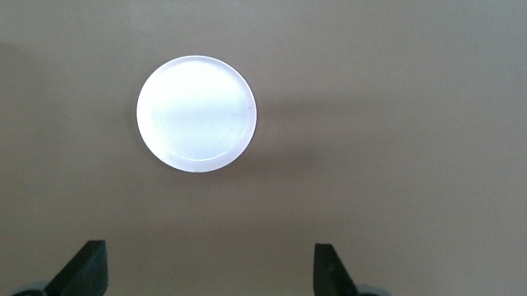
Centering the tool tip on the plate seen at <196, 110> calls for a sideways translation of 4.9cm left.
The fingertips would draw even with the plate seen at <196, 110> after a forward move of 40.6cm.
